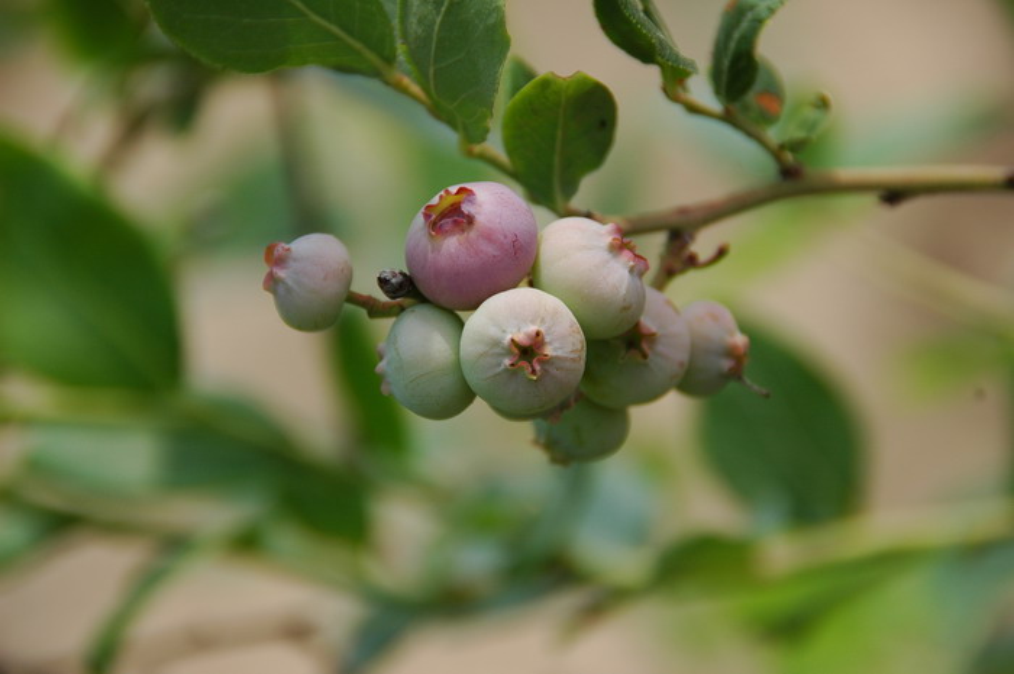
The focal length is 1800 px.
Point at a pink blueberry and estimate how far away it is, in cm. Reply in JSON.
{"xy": [471, 244], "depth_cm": 17.1}
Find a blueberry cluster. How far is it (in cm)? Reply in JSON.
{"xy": [520, 326], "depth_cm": 16.5}
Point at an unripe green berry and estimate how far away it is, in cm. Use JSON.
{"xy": [522, 352], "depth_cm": 16.5}
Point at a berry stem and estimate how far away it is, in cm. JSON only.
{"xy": [377, 305], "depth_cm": 17.6}
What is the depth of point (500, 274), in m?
0.172
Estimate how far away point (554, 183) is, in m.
0.195
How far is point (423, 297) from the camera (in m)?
0.178
